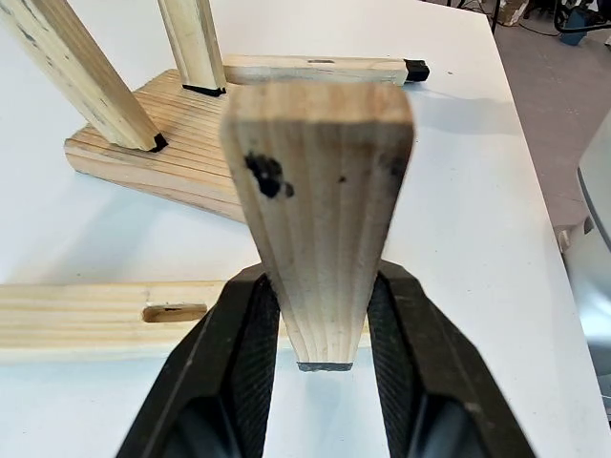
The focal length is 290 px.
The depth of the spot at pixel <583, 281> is 20 cm.
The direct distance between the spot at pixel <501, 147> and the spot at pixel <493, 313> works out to 19 cm.
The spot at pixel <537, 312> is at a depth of 19 cm.
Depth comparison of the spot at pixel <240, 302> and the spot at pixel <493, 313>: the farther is the spot at pixel <493, 313>.
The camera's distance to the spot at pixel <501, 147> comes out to 29 cm.
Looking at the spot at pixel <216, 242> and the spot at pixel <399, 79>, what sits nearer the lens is the spot at pixel <216, 242>.
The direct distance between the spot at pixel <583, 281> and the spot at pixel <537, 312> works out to 5 cm.
